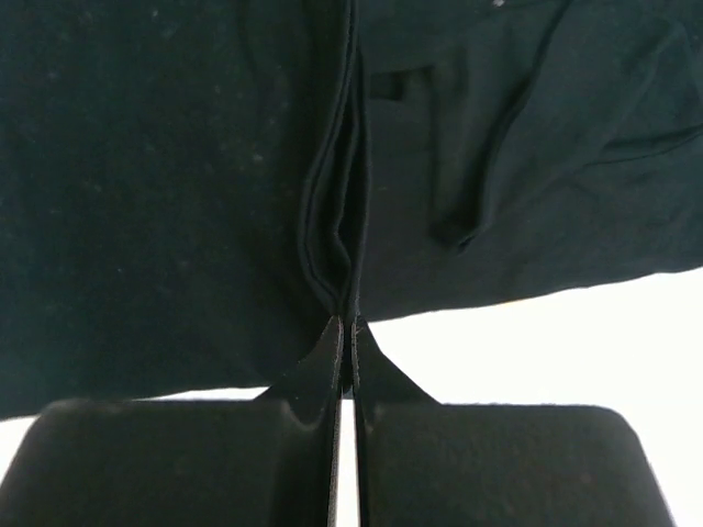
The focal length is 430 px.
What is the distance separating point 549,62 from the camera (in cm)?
23.1

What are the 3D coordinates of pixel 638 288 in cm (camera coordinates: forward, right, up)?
(32.8, 22.1, -1.5)

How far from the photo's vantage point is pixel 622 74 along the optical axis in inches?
9.70

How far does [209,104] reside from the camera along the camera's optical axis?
18.2cm

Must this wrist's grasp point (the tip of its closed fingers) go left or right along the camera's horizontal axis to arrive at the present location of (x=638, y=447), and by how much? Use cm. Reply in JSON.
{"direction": "right", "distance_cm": 2.3}

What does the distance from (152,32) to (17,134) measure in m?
0.066

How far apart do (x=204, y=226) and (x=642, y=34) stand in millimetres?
265

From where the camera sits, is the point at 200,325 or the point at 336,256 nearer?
the point at 336,256

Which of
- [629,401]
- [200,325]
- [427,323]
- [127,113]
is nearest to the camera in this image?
[127,113]

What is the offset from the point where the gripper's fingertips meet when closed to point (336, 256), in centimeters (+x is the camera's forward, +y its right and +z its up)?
(2.9, -0.5, 2.4)

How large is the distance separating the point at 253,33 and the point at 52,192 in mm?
106

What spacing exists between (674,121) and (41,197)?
0.351m

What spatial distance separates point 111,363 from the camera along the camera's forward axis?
0.193m

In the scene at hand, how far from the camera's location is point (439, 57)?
0.214m

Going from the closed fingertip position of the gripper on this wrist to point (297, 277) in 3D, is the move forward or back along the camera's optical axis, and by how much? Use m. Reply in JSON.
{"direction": "forward", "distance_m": 0.056}

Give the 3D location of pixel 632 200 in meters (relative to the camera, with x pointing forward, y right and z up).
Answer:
(0.278, 0.182, 0.044)

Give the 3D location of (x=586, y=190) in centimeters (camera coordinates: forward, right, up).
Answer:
(26.3, 14.4, 4.8)

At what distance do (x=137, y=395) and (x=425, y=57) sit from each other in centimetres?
21.3

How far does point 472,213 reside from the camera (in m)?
0.239

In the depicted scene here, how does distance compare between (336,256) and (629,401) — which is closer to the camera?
(336,256)

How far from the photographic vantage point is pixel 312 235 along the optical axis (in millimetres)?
182

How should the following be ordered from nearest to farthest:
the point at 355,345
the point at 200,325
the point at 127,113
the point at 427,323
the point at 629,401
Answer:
1. the point at 355,345
2. the point at 127,113
3. the point at 200,325
4. the point at 427,323
5. the point at 629,401

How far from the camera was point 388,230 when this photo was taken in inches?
8.99

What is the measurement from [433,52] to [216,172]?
0.121 meters

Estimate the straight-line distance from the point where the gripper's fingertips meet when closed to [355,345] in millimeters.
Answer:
35

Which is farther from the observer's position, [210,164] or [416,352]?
[416,352]

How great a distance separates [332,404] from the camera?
7.6 centimetres
